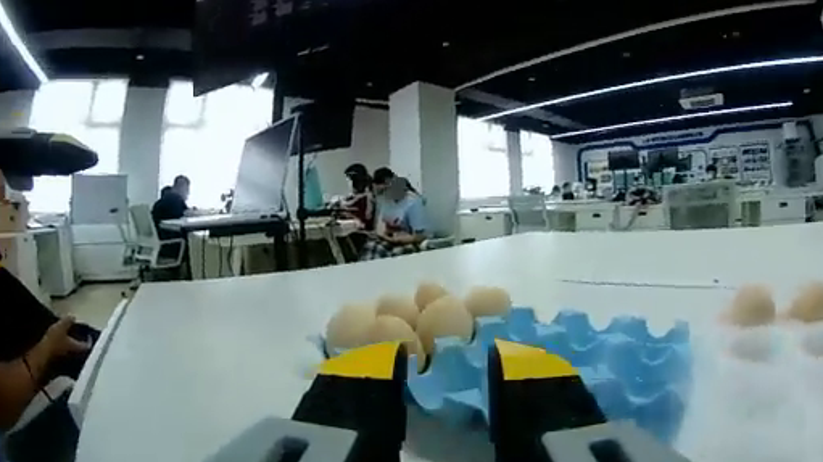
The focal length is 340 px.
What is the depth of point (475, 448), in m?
0.14
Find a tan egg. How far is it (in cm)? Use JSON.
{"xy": [487, 301], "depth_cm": 25.1}
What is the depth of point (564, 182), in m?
5.65
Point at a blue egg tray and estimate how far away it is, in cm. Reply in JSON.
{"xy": [633, 371], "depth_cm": 14.9}
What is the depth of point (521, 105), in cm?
550.8
